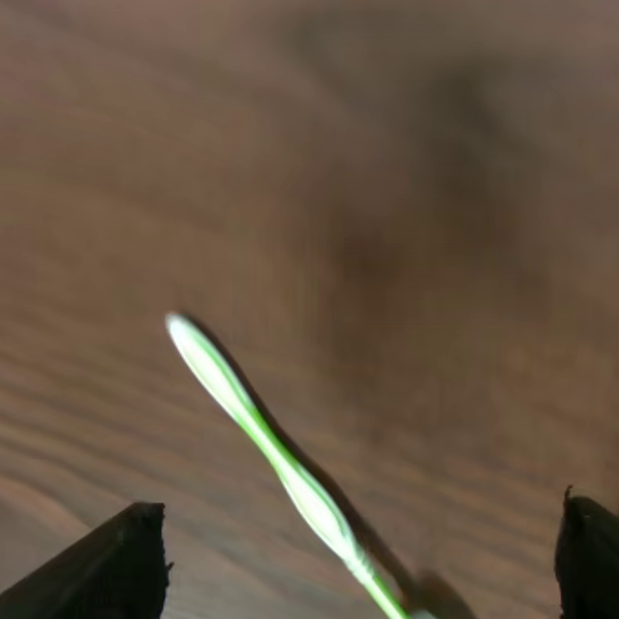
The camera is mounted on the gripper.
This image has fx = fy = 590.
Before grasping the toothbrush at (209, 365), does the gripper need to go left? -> yes
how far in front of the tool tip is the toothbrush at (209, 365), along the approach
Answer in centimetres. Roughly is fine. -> 15
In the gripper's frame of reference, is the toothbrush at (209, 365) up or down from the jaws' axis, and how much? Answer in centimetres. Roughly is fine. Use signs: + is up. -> -6
